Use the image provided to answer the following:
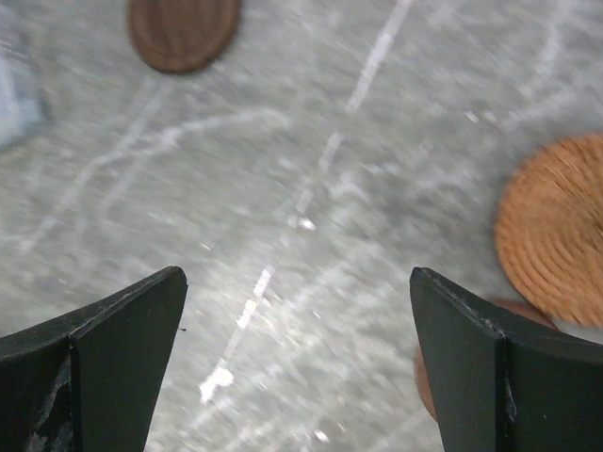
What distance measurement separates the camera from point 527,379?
2.65 inches

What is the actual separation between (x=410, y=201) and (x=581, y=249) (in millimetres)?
98

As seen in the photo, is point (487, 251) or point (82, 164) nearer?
point (487, 251)

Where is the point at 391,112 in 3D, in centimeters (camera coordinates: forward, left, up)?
(25.6, -5.7, 7.2)

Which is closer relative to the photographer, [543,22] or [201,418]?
[543,22]

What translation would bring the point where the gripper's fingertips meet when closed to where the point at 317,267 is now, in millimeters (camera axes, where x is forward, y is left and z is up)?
(123, -12, -10)

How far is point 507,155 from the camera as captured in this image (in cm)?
23.8

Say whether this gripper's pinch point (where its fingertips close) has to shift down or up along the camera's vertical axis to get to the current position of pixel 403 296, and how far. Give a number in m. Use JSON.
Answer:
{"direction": "down", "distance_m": 0.026}

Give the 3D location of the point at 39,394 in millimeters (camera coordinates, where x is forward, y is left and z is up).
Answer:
(73, 46, -30)

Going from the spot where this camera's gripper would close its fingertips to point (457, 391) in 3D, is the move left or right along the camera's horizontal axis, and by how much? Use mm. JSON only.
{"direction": "right", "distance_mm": 40}

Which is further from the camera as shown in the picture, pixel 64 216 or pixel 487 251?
pixel 64 216

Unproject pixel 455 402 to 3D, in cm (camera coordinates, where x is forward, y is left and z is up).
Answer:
(10.2, -3.9, -4.5)

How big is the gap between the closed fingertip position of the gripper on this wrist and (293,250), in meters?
0.127

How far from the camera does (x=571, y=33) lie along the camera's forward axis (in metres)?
0.227

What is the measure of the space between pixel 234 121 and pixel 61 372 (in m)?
0.231

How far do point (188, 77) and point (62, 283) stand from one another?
0.632 feet

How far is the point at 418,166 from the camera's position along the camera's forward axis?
25.2 centimetres

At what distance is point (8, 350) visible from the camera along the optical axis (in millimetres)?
75

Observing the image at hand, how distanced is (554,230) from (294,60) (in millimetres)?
192

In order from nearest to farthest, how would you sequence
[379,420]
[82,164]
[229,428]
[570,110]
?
1. [570,110]
2. [379,420]
3. [229,428]
4. [82,164]

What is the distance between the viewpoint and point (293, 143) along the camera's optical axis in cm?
27.5

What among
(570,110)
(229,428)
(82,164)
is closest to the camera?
(570,110)

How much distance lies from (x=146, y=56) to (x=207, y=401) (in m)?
0.255

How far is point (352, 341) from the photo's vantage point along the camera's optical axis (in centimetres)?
26.6

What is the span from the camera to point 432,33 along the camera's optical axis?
248mm

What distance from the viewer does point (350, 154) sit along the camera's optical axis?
26.4 cm

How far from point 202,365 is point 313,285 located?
10.4 cm
